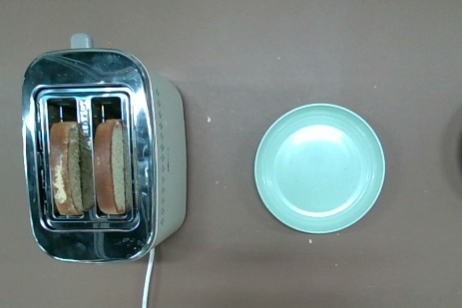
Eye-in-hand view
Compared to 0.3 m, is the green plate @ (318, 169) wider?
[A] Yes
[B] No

B

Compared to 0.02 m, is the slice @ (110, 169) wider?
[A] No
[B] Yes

B

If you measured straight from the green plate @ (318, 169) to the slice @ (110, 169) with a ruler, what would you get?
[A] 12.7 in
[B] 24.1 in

A

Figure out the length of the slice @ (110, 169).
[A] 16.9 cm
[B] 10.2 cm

B

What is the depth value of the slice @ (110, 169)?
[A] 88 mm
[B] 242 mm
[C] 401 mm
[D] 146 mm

C

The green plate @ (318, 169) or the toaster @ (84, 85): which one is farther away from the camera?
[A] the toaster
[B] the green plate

B

